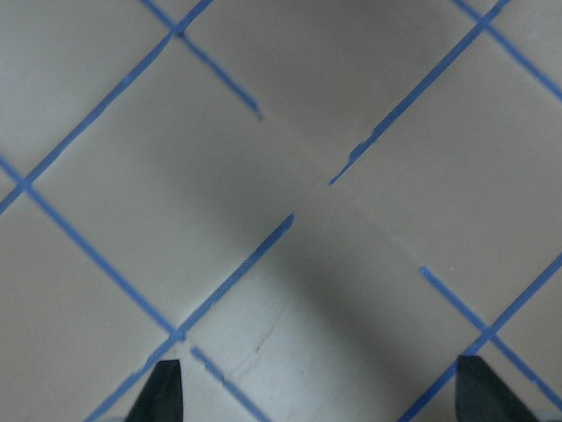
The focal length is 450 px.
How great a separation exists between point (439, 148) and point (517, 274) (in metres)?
0.16

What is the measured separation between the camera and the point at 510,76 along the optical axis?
1.583 ft

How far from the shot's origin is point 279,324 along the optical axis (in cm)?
49.0

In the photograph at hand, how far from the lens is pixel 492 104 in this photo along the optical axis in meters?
0.48

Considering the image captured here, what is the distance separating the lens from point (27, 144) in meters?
0.48

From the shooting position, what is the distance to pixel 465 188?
48.5cm

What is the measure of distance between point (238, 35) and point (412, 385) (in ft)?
1.39

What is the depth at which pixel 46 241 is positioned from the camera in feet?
1.60

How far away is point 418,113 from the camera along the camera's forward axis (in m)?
0.48

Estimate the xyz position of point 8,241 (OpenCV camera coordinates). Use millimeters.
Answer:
(-297, 33, 488)

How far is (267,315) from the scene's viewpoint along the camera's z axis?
0.49 m

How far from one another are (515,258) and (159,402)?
0.47 m

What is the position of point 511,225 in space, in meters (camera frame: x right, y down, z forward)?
(0.250, 0.016, 0.486)

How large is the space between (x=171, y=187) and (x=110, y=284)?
0.12 meters

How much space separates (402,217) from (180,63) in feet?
0.96

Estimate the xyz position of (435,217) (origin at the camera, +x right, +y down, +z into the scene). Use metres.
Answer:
(0.168, 0.007, 0.486)

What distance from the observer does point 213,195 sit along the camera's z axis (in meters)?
0.49

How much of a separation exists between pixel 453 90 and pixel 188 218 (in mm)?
320
